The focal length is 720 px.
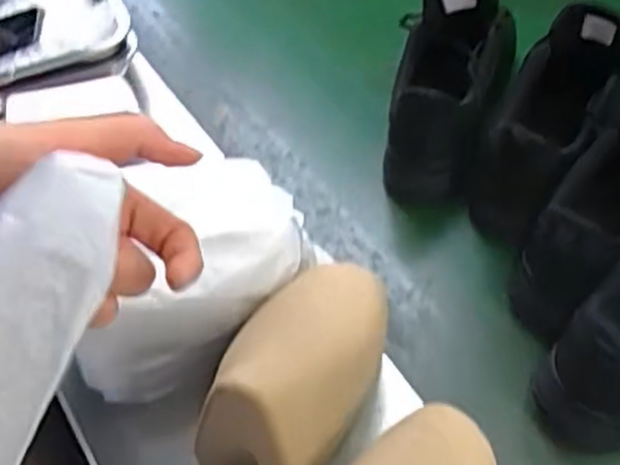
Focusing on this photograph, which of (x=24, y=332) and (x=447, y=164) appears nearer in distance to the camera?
(x=24, y=332)

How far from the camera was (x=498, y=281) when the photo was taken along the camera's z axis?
0.655 meters

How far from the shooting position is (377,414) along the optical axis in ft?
1.858

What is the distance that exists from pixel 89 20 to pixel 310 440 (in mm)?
555

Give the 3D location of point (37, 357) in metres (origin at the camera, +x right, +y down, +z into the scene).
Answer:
(-0.081, 0.038, 0.219)

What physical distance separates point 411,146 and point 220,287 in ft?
0.891

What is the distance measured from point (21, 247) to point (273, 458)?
0.909ft

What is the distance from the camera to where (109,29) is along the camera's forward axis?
2.558 feet

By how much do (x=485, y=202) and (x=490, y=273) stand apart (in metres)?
0.075

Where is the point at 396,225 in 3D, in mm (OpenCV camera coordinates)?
(88, -7, 718)

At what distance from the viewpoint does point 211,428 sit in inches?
18.38

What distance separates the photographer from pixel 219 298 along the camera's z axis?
1.762 ft

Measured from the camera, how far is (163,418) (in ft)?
1.931

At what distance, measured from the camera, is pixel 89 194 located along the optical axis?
0.251 metres

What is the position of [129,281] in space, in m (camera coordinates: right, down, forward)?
(-0.077, 0.021, 0.312)

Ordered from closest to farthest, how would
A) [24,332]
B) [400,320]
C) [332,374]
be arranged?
[24,332], [332,374], [400,320]

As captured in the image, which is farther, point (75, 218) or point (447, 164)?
point (447, 164)

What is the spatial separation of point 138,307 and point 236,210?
4.73 inches

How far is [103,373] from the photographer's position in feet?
1.740

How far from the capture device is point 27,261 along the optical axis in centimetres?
23.2

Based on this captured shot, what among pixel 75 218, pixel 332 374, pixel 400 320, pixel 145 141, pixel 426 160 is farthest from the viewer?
pixel 426 160

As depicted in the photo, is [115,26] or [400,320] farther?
[115,26]

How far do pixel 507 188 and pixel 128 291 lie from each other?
457 mm
